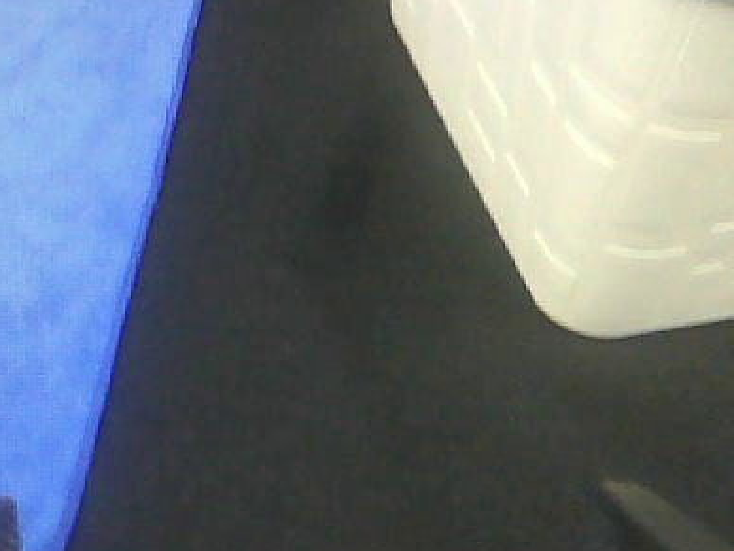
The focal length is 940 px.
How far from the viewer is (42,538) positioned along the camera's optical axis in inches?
14.82

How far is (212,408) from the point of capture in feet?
1.40

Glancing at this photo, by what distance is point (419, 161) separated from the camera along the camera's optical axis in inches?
21.44

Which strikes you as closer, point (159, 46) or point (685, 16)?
point (685, 16)

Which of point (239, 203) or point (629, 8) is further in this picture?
point (239, 203)

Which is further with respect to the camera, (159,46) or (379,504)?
(159,46)

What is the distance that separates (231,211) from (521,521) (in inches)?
8.85

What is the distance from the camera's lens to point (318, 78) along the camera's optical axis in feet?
1.94

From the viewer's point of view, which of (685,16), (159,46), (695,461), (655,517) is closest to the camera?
(655,517)

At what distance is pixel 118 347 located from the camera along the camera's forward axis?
44.3 centimetres

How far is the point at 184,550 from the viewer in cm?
37.9

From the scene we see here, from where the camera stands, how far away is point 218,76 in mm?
587

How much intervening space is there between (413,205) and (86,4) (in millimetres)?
272

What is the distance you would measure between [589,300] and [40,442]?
0.825 feet

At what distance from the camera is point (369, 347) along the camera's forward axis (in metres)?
0.46

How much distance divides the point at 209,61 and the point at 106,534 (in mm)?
324

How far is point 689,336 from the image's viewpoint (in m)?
0.47

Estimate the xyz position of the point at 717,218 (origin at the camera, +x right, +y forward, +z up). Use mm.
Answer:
(136, 383, 22)

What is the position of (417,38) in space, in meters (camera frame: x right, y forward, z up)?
(0.029, 0.580, 0.142)

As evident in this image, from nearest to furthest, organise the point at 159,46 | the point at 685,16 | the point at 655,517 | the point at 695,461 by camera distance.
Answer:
1. the point at 655,517
2. the point at 685,16
3. the point at 695,461
4. the point at 159,46

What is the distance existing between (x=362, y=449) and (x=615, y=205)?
0.15 m

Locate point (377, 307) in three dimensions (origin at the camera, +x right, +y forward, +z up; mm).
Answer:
(5, 472, -16)

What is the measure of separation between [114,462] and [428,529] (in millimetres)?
138
